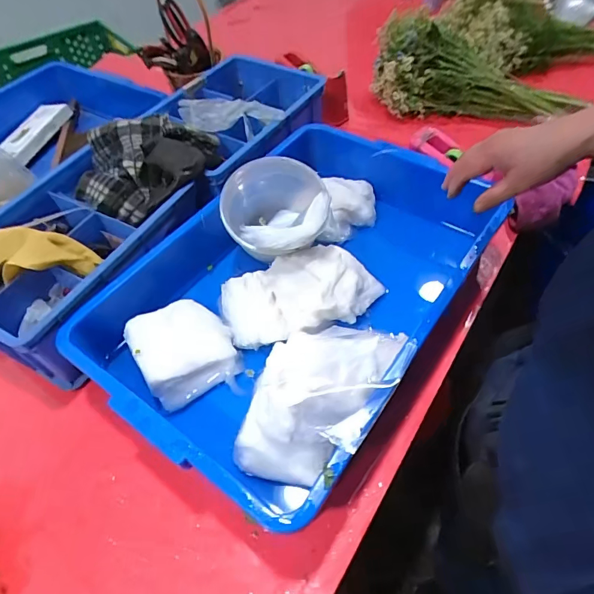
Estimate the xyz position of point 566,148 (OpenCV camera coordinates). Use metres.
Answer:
(0.261, -0.144, 0.417)

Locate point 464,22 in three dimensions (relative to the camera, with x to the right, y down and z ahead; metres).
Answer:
(0.473, -0.776, 1.216)

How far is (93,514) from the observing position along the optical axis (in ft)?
1.814

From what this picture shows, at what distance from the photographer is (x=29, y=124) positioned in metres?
1.053

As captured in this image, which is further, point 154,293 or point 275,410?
point 154,293

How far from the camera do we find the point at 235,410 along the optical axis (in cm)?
59.8

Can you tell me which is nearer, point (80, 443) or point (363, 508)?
point (363, 508)

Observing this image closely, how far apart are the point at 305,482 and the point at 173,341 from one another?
0.279 meters

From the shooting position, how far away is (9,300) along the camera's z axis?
62.1 cm

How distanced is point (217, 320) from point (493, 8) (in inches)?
40.58

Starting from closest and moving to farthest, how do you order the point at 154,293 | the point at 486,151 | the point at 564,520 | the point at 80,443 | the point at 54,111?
the point at 564,520 → the point at 486,151 → the point at 80,443 → the point at 154,293 → the point at 54,111

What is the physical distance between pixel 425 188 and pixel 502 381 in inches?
18.90

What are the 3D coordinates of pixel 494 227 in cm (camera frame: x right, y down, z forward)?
(28.9, -10.1, 63.0)

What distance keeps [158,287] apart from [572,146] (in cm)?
57.8

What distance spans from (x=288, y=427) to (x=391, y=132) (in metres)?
0.831

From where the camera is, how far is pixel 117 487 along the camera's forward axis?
57.3 cm

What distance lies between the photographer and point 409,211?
81.0cm

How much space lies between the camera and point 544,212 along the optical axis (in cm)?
77.1

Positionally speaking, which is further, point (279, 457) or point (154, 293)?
point (154, 293)

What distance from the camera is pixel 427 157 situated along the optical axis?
760 mm

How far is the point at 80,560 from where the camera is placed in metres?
0.516

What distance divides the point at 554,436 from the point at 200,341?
51.7 centimetres

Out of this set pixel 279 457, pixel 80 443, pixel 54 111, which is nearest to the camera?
pixel 279 457
